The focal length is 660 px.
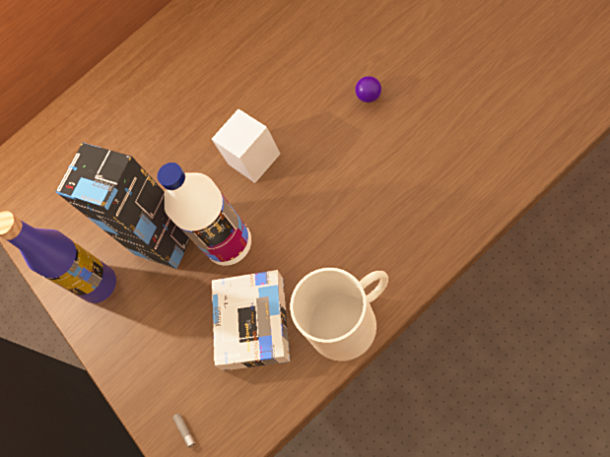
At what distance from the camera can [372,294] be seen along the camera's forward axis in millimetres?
847

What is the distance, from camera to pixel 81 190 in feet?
2.530

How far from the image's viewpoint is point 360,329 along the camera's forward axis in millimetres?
772

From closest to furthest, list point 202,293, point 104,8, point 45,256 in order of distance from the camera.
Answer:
point 45,256
point 202,293
point 104,8

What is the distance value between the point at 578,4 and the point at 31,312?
1767 mm

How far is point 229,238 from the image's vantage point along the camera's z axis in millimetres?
874

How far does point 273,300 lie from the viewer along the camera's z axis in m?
0.865

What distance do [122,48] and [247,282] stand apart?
525mm

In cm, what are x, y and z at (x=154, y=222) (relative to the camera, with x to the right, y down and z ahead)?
(-19.7, -0.8, 86.1)

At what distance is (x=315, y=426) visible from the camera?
1751mm

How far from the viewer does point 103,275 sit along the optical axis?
0.931 meters

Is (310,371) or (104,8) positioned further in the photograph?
(104,8)

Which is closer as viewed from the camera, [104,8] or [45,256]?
[45,256]

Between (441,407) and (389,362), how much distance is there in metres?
0.169

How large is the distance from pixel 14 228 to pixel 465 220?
0.566 metres

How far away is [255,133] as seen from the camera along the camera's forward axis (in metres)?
0.919

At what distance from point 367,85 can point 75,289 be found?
501 millimetres

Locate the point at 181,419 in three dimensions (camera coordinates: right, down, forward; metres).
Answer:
(-0.159, 0.246, 0.859)

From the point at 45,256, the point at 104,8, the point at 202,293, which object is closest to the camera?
the point at 45,256

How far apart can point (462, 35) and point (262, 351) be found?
55.4cm

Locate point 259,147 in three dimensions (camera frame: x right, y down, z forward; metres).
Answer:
(-0.064, -0.115, 0.933)

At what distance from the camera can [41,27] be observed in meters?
1.112
